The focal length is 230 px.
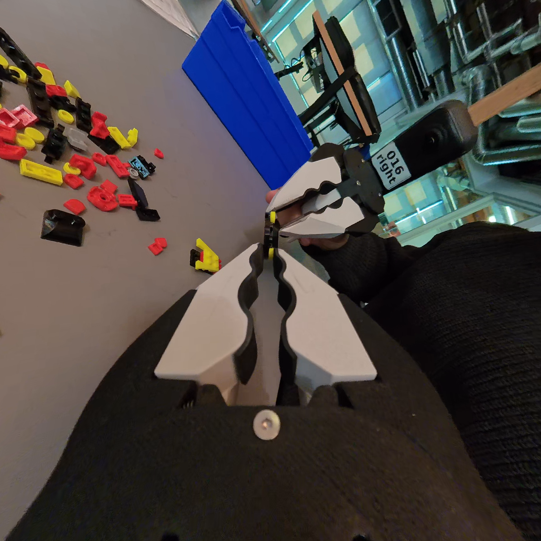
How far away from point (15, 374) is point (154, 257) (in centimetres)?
9.2

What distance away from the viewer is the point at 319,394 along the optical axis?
2.33 inches

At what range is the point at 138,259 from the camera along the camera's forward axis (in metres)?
0.154

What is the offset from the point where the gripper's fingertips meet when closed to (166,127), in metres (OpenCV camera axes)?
(-0.115, -0.144, 0.098)

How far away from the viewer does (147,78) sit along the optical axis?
260 mm

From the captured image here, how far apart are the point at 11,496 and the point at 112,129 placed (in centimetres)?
21.5

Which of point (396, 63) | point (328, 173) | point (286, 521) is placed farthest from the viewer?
point (396, 63)

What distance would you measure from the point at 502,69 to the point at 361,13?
4.003m

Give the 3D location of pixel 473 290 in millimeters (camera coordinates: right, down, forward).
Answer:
(206, 20, 231)

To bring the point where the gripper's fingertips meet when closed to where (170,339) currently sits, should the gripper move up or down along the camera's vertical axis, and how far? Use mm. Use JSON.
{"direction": "down", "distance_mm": 37}

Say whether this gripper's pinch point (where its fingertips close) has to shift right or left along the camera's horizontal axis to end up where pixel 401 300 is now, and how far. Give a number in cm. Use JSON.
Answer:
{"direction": "right", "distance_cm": 16.2}

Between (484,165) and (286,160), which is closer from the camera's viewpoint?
(286,160)

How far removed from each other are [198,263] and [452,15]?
4.960 metres

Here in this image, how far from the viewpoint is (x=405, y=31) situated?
4.493 metres

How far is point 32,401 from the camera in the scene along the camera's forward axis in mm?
90

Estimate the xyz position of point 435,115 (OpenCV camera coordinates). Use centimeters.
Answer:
(13.3, -12.5, 18.3)

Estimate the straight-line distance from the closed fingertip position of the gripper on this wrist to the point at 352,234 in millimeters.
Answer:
90

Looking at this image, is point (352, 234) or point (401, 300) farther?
point (401, 300)

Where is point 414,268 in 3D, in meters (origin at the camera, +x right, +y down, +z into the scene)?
(0.195, -0.003, 0.308)

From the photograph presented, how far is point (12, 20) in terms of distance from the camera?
0.152 m

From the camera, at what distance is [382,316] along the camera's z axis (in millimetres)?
296

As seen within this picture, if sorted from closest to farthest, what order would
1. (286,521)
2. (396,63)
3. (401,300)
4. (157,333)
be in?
(286,521) → (157,333) → (401,300) → (396,63)

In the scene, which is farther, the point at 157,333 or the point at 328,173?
the point at 328,173

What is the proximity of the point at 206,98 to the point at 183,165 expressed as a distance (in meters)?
0.216

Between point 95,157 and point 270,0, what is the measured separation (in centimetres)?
638.3

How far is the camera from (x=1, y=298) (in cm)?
9.5

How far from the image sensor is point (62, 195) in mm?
131
